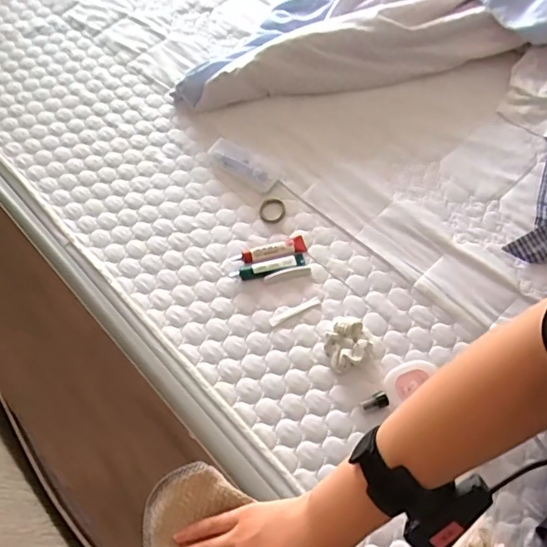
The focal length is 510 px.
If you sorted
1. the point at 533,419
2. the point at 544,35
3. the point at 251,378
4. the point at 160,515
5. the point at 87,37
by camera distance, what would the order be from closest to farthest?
the point at 533,419
the point at 160,515
the point at 251,378
the point at 544,35
the point at 87,37

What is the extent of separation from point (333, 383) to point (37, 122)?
77.8 centimetres

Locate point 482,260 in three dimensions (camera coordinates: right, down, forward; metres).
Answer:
(0.334, -0.021, 0.814)

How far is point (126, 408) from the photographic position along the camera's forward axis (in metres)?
0.501

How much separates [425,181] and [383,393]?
0.385 metres

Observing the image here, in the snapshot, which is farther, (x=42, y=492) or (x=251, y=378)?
(x=251, y=378)

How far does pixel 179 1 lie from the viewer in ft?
3.834

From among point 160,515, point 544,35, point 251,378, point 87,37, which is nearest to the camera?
point 160,515

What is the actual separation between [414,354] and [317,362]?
0.478 ft

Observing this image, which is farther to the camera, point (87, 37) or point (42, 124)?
point (87, 37)

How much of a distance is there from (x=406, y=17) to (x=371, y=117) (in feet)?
0.696

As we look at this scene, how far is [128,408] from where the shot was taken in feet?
1.645

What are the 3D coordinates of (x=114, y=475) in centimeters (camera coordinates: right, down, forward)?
(-14.6, 18.6, 46.9)

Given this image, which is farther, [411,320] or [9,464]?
[411,320]

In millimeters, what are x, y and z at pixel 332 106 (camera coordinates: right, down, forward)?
(119, -339, 1033)

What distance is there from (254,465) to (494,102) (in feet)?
2.630

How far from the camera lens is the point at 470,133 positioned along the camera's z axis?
955mm

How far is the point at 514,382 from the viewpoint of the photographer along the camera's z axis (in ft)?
0.977

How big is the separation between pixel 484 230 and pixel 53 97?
87.3cm

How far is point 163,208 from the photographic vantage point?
90.9cm

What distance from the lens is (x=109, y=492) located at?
464mm

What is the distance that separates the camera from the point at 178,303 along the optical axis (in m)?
0.824

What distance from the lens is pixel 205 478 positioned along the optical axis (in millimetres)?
445
